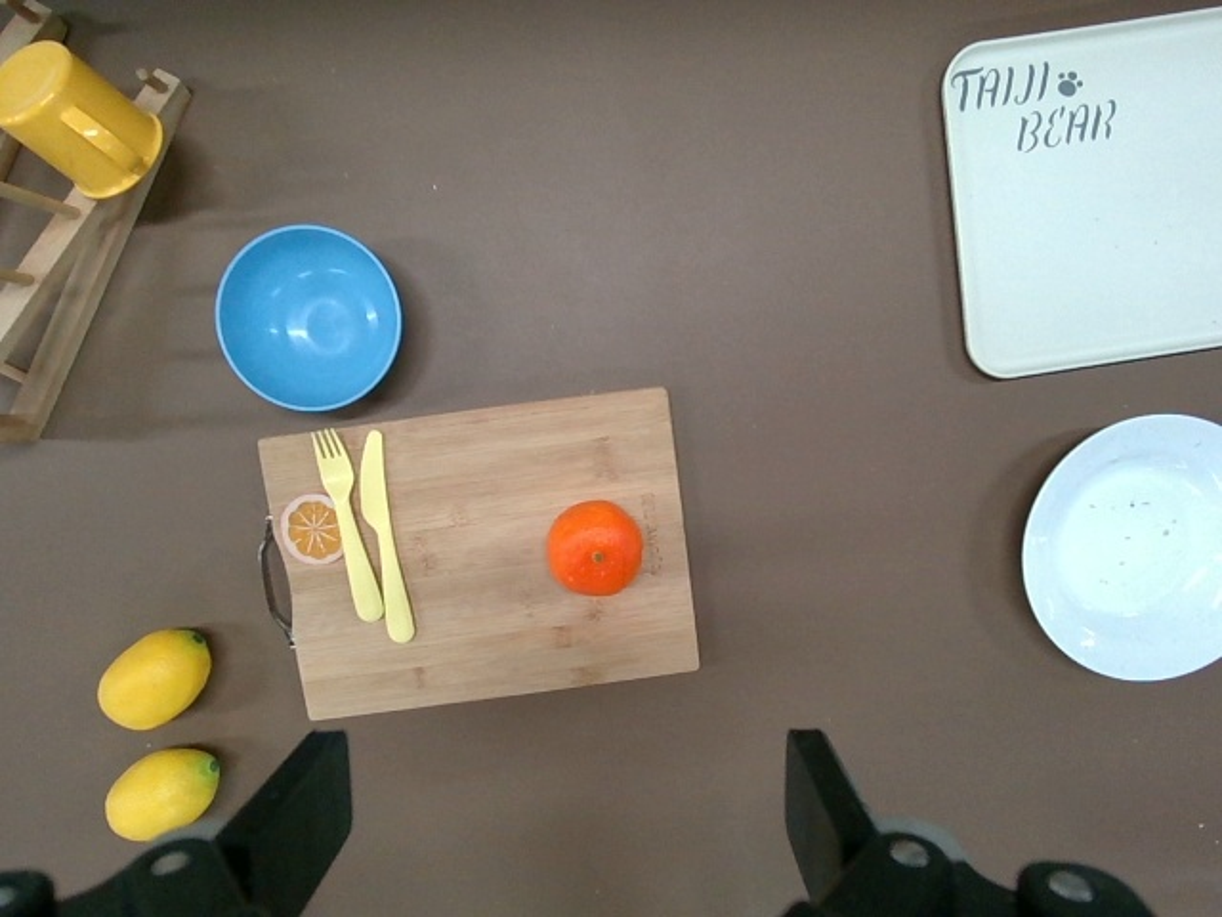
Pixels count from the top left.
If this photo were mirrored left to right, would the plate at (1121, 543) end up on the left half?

Yes

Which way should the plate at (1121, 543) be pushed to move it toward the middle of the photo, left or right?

Left

